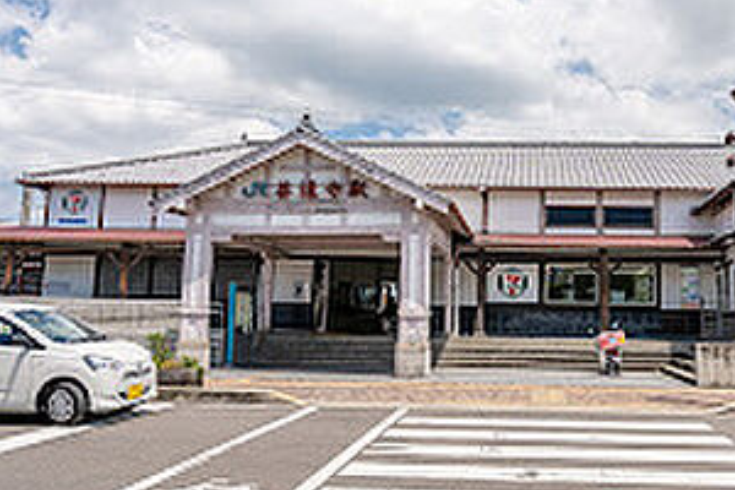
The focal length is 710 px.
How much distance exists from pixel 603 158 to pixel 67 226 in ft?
67.2

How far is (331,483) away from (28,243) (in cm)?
2055

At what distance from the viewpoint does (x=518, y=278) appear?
23.6m

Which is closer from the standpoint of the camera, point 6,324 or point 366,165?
point 6,324

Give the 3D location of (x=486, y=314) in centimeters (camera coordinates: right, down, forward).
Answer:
(405, 235, 2366)

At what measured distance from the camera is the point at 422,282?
54.3 ft

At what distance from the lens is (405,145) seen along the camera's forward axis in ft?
105

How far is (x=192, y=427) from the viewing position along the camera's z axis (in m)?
10.2

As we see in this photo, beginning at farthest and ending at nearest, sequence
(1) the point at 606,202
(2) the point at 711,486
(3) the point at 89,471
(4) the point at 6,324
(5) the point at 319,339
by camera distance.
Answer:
(1) the point at 606,202 > (5) the point at 319,339 > (4) the point at 6,324 > (3) the point at 89,471 > (2) the point at 711,486

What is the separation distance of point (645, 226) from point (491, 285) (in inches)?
237

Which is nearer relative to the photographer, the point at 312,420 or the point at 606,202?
the point at 312,420

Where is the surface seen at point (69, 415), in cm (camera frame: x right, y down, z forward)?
(-379, 223, 1019)

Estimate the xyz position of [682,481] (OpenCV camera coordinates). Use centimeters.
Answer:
(305, 230, 651)

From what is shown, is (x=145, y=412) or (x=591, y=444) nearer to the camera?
(x=591, y=444)

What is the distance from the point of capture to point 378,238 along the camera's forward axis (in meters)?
17.7

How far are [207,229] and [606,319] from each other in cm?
1130

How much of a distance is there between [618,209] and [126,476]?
2072 centimetres

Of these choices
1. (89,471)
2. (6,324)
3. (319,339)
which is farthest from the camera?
(319,339)

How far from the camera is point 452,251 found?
21225mm

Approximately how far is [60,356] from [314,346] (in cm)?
1006

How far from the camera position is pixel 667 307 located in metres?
22.3

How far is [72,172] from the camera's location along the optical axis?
28.7 meters

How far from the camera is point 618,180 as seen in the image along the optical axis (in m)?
24.8
